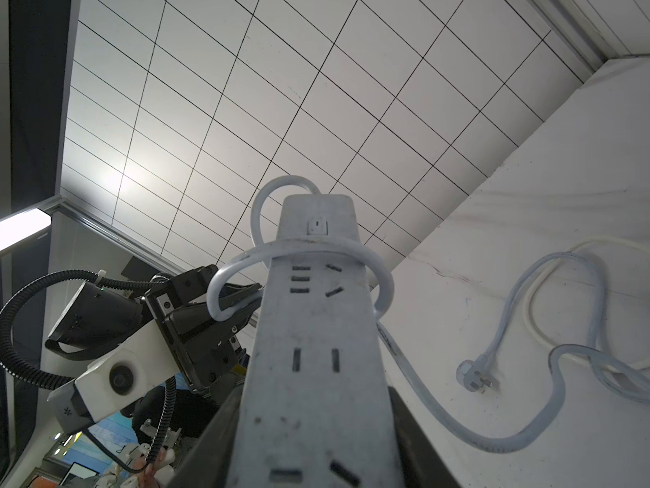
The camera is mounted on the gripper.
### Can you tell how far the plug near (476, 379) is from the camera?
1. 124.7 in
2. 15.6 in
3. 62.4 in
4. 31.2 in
2

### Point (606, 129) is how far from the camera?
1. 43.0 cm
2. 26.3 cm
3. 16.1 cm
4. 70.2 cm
1

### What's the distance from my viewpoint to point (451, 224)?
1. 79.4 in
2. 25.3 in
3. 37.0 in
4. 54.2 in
2

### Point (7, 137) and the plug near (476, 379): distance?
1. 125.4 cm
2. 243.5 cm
2

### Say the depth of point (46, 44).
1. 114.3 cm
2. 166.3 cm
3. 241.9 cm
2

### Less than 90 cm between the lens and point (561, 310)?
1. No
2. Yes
2

